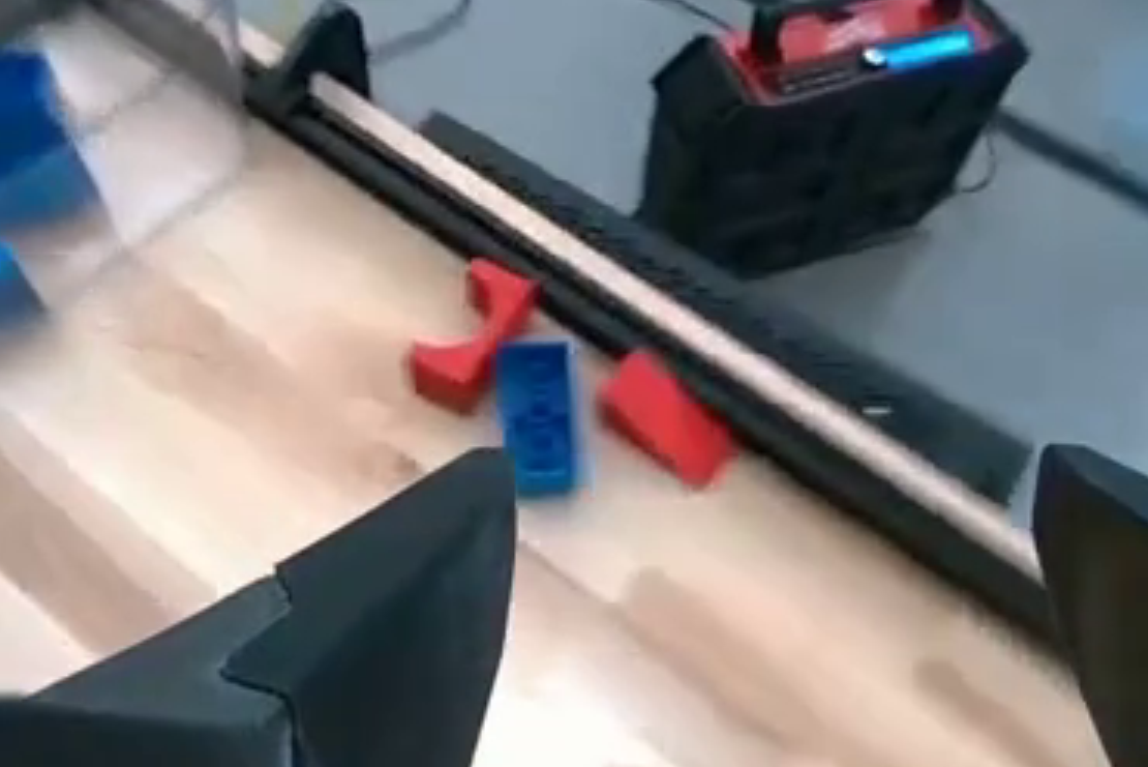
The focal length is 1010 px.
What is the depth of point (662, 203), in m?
1.400
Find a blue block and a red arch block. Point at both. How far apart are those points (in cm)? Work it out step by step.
Blue block: pixel (535, 361), depth ≈ 44.2 cm
Red arch block: pixel (448, 364), depth ≈ 42.3 cm
Gap in the image plane ≈ 3.4 cm
Depth gap = 44.2 - 42.3 = 1.9 cm
Total distance = √(gap in the image plane² + depth gap²) = √(3.4² + 1.9²) = 3.9 cm
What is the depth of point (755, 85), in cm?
124.2
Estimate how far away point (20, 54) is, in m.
0.482
